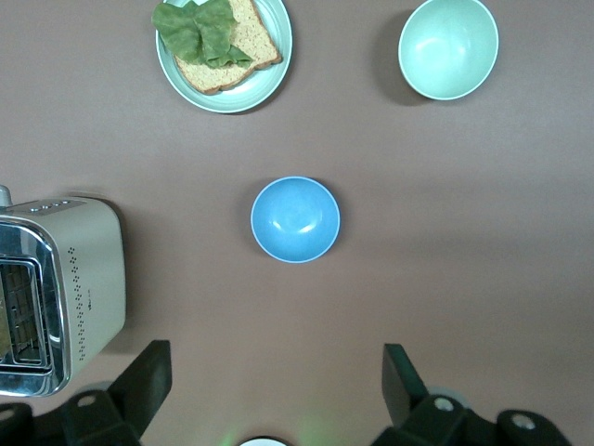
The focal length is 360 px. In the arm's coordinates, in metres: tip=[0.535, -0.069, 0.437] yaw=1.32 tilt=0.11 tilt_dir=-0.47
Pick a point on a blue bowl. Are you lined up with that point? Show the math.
Blue bowl: pixel (295, 216)
Where the gripper would land: (299, 214)
Gap right in the image ≈ -0.007 m
Gap up in the image ≈ -0.003 m
Image right, in the arm's axes = (cos(yaw), sin(yaw)) = (cos(1.32), sin(1.32)) = (0.248, 0.969)
Image up, in the arm's axes = (-sin(yaw), cos(yaw)) = (-0.969, 0.248)
Move = gap right × image right + gap up × image up = -0.007 × (0.248, 0.969) + (-0.003) × (-0.969, 0.248) = (0.001, -0.008) m
New position = tip + move = (0.535, -0.069) + (0.001, -0.008) = (0.536, -0.077) m
Distance to move = √(0.001² + (-0.008)²) = 0.008 m
Lined up (within 0.02 m)? 0.008 < 0.02, so yes
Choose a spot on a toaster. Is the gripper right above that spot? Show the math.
Toaster: pixel (62, 281)
Where the gripper would land: (299, 214)
Gap right in the image ≈ -0.298 m
Gap up in the image ≈ -0.056 m
Image right, in the arm's axes = (cos(yaw), sin(yaw)) = (cos(1.32), sin(1.32)) = (0.248, 0.969)
Image up, in the arm's axes = (-sin(yaw), cos(yaw)) = (-0.969, 0.248)
Move = gap right × image right + gap up × image up = -0.298 × (0.248, 0.969) + (-0.056) × (-0.969, 0.248) = (-0.020, -0.303) m
New position = tip + move = (0.535, -0.069) + (-0.020, -0.303) = (0.515, -0.372) m
Distance to move = √((-0.020)² + (-0.303)²) = 0.304 m
Lined up (within 0.02 m)? 0.304 ≥ 0.02, so no
